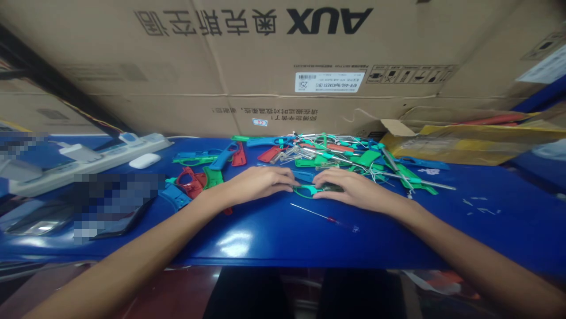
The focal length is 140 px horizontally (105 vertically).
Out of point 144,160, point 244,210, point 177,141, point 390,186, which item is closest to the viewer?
point 244,210

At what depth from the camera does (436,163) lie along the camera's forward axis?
15.17 inches

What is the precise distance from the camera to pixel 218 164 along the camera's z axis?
13.85 inches

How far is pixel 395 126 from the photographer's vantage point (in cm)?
35.8

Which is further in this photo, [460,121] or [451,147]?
[460,121]

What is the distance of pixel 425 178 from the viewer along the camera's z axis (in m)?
0.361

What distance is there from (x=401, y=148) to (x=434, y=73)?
21.1cm

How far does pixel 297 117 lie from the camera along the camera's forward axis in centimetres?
39.9

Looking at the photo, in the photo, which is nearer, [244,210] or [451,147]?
[244,210]

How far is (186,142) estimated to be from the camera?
1.488ft

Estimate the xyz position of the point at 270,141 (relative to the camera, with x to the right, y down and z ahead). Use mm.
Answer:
(-52, -72, 425)

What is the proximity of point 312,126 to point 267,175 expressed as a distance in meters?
0.272

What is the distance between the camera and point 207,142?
0.449m

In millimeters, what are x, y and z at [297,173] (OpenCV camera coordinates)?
(25, 46, 344)

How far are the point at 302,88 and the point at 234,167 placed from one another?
0.988 ft

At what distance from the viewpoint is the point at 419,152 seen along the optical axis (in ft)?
1.223

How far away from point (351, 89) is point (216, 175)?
0.408 metres

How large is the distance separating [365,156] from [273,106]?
297mm

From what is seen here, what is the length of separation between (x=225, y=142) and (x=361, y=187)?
40.0 cm

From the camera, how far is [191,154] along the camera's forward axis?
401 millimetres

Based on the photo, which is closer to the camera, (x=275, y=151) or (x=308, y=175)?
(x=308, y=175)

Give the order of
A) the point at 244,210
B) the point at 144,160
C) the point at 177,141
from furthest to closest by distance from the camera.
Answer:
the point at 177,141 → the point at 144,160 → the point at 244,210

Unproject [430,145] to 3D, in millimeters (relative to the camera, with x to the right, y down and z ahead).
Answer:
(354, -44, 353)
